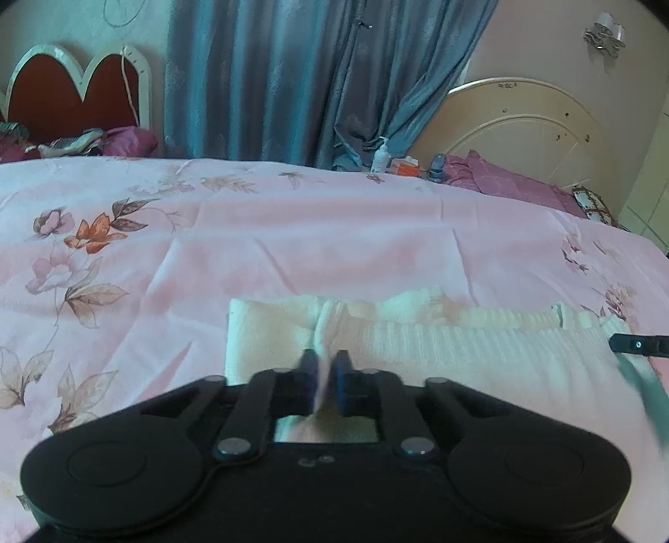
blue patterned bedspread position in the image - No blue patterned bedspread visible.
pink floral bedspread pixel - (292,233)
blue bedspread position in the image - Not in view.
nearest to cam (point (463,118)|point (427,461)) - Point (427,461).
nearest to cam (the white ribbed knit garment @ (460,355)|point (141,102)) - The white ribbed knit garment @ (460,355).
